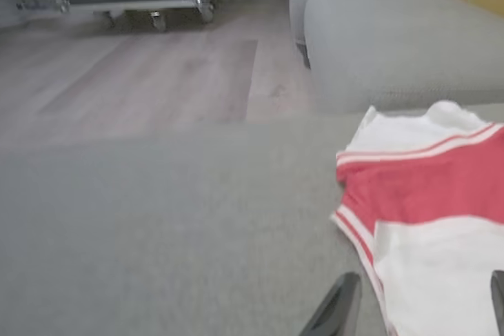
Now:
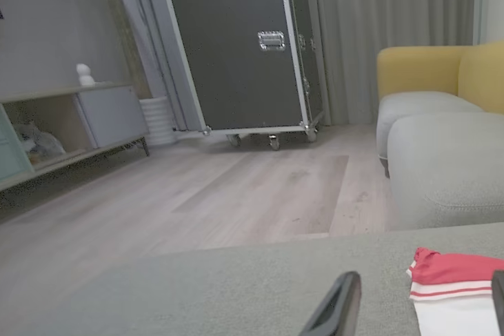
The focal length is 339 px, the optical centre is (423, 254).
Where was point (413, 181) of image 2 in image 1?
[339, 62]
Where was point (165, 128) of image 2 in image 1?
[5, 5]
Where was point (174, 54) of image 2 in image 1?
out of view
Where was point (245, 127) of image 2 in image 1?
[117, 1]
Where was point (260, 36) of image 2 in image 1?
out of view
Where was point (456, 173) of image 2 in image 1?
[389, 53]
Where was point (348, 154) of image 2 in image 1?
[256, 39]
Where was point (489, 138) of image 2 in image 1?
[425, 15]
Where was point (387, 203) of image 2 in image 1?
[309, 99]
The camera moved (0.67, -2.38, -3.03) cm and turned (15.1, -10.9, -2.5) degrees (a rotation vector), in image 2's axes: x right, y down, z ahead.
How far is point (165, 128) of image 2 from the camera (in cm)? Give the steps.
Match in image 1: (5, 5)
Lens distortion: too large to triangulate
Estimated depth ≈ 256.8 cm
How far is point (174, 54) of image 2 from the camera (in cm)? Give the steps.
Match in image 1: out of view, so can't triangulate
Estimated depth ≈ 284.7 cm
